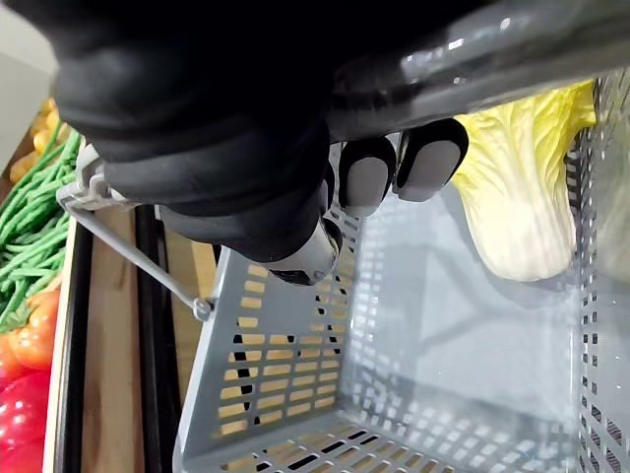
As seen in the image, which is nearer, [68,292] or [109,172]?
[109,172]

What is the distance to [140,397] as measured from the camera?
32.7 centimetres

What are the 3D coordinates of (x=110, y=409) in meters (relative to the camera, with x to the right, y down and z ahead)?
(-0.194, 0.160, 0.292)

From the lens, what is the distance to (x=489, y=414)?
0.810 ft

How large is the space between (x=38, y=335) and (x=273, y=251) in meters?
0.40

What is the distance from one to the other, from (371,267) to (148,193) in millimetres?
295

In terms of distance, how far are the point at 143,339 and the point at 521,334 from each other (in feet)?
1.32

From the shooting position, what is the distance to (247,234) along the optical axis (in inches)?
3.02

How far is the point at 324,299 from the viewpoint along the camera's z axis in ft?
1.05

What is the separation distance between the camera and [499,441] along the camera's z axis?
0.24m

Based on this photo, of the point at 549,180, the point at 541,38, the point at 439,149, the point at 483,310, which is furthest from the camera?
the point at 483,310

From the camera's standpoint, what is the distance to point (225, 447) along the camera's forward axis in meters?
0.23

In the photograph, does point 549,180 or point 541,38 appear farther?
point 549,180

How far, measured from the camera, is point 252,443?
0.797 ft

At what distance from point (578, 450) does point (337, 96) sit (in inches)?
11.48

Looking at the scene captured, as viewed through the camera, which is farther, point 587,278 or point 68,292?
point 68,292

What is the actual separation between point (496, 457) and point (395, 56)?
30.1 cm

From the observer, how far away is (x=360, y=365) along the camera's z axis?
1.071 ft

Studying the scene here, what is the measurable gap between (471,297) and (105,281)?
41.9cm

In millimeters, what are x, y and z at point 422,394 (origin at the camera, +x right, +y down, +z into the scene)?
(111, 140, 282)

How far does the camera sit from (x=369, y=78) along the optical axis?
0.214 ft

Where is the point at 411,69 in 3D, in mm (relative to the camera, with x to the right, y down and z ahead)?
(23, -39, 64)

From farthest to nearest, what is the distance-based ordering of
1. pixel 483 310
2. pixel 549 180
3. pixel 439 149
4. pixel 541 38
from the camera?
pixel 483 310, pixel 549 180, pixel 439 149, pixel 541 38
